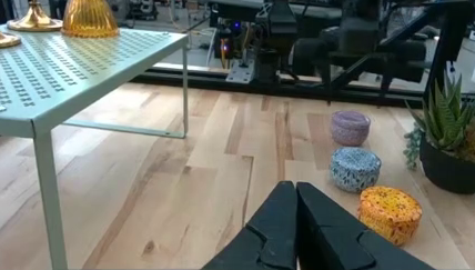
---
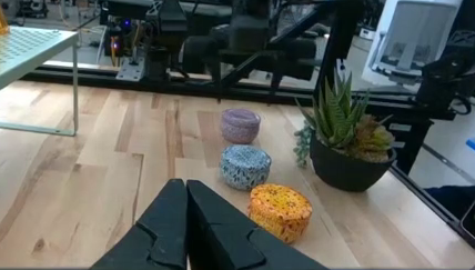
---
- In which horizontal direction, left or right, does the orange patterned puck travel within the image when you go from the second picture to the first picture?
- Right.
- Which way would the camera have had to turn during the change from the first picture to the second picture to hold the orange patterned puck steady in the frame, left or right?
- Left.
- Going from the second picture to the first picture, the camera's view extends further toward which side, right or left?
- Left.
